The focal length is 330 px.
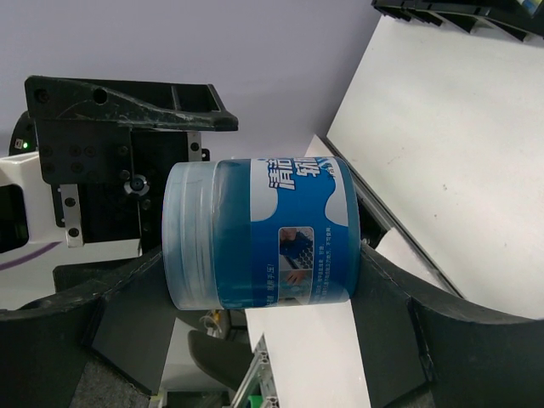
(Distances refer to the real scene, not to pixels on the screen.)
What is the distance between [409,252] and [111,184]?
399 mm

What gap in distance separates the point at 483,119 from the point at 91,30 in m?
0.684

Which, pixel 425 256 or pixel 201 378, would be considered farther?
pixel 201 378

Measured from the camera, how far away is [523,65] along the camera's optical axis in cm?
37.7

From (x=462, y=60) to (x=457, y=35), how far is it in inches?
1.89

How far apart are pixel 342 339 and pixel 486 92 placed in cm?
44.0

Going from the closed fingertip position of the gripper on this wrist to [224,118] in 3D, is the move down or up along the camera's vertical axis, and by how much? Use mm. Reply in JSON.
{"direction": "up", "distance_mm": 56}

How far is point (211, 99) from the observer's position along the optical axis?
0.197 meters

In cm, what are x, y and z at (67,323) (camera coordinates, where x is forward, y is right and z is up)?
(6.6, -4.2, -2.4)

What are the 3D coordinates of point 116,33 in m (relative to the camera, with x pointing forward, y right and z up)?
(0.637, -0.316, 0.325)

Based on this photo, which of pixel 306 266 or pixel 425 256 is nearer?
pixel 306 266

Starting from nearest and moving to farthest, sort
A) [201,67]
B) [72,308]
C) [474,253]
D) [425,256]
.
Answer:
[72,308]
[474,253]
[425,256]
[201,67]

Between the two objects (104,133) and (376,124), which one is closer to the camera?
(104,133)

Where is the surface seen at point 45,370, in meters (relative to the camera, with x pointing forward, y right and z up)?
(0.061, -0.043, -0.031)

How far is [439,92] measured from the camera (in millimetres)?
490

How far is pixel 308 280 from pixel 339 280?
0.037 feet

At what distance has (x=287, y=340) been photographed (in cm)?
77.1

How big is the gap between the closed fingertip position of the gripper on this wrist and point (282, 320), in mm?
719

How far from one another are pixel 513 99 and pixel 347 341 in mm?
434

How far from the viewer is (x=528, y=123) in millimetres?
359

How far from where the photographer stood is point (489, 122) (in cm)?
40.2

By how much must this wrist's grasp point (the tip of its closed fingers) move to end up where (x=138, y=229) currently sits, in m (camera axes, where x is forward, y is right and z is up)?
(0.073, -0.088, 0.000)

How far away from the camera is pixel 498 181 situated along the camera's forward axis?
37.7 cm

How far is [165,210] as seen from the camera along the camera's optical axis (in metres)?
0.115

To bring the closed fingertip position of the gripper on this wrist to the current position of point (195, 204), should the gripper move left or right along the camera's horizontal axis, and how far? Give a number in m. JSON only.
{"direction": "left", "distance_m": 0.023}

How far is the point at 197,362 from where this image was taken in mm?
1684

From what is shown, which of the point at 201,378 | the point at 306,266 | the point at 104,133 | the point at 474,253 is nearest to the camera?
the point at 306,266
